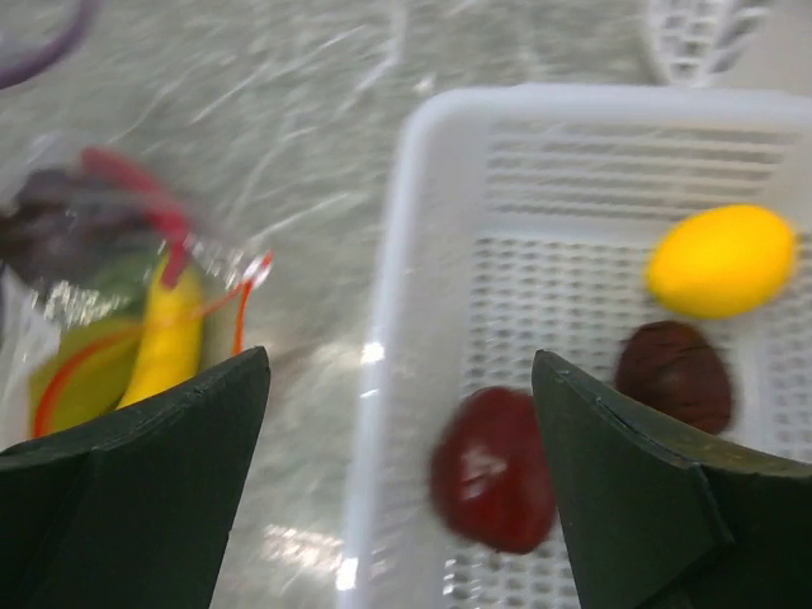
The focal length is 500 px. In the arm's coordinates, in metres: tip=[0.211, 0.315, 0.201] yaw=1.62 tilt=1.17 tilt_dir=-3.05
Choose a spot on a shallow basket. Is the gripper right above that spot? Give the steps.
Shallow basket: pixel (534, 193)
Going straight down, the gripper lands at: (437, 408)
Error right in the image ≈ 0.066 m
Error up in the image ≈ 0.139 m
Image right, in the arm's axes = (cos(yaw), sin(yaw)) = (cos(1.62), sin(1.62)) = (-0.049, 0.999)
Image up, in the arm's axes = (-sin(yaw), cos(yaw)) = (-0.999, -0.049)
Move = error right * image right + error up * image up = 0.066 * (-0.049, 0.999) + 0.139 * (-0.999, -0.049) = (-0.142, 0.059) m
Goal = tip + move = (0.211, 0.315) + (-0.142, 0.059) = (0.069, 0.374) m
Distance to move = sqrt((-0.142)^2 + 0.059^2) = 0.154 m
Lined up (within 0.02 m)? 0.154 >= 0.02, so no
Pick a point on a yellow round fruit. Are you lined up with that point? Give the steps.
Yellow round fruit: pixel (726, 259)
Going straight down, the gripper lands at: (437, 408)
Error right in the image ≈ 0.163 m
Error up in the image ≈ 0.077 m
Image right, in the arm's axes = (cos(yaw), sin(yaw)) = (cos(1.62), sin(1.62)) = (-0.049, 0.999)
Image up, in the arm's axes = (-sin(yaw), cos(yaw)) = (-0.999, -0.049)
Move = error right * image right + error up * image up = 0.163 * (-0.049, 0.999) + 0.077 * (-0.999, -0.049) = (-0.085, 0.159) m
Goal = tip + move = (0.211, 0.315) + (-0.085, 0.159) = (0.126, 0.474) m
Distance to move = sqrt((-0.085)^2 + 0.159^2) = 0.180 m
Lined up (within 0.02 m)? 0.180 >= 0.02, so no
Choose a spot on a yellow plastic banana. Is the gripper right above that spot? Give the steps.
Yellow plastic banana: pixel (168, 360)
Going straight down, the gripper lands at: (437, 408)
Error right in the image ≈ -0.176 m
Error up in the image ≈ 0.032 m
Image right, in the arm's axes = (cos(yaw), sin(yaw)) = (cos(1.62), sin(1.62)) = (-0.049, 0.999)
Image up, in the arm's axes = (-sin(yaw), cos(yaw)) = (-0.999, -0.049)
Move = error right * image right + error up * image up = -0.176 * (-0.049, 0.999) + 0.032 * (-0.999, -0.049) = (-0.023, -0.177) m
Goal = tip + move = (0.211, 0.315) + (-0.023, -0.177) = (0.188, 0.138) m
Distance to move = sqrt((-0.023)^2 + (-0.177)^2) = 0.178 m
Lined up (within 0.02 m)? 0.178 >= 0.02, so no
